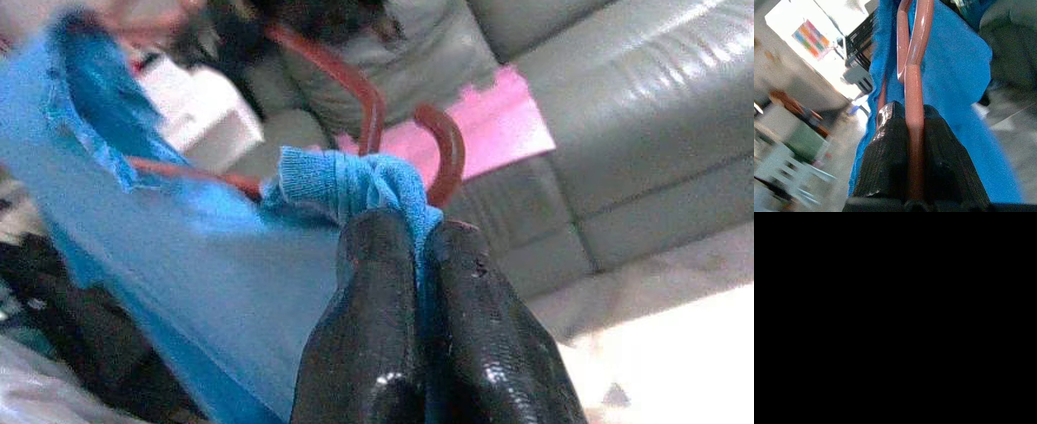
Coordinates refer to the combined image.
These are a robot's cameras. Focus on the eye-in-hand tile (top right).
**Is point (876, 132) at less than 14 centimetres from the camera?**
yes

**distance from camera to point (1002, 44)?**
88.0 centimetres

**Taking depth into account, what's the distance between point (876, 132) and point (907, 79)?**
3.2 centimetres

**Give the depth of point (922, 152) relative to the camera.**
6.9 centimetres

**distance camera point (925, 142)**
6.9 centimetres

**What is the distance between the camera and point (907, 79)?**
8.7 centimetres

